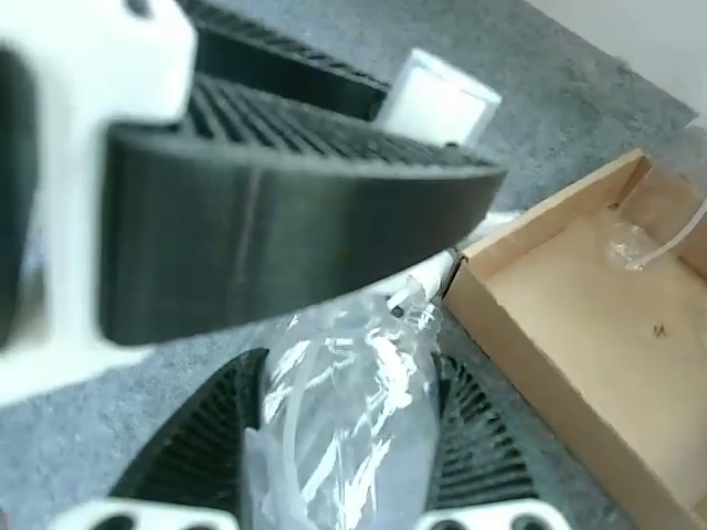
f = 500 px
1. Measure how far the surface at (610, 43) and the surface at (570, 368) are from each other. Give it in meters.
0.310 meters
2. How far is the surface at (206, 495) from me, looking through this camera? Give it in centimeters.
7.9 centimeters
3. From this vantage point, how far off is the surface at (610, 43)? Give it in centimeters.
42.1 centimeters
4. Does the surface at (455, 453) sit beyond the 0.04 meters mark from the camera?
yes
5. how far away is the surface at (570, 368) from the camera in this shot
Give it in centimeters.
25.3 centimeters
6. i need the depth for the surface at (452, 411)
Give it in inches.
4.0 inches
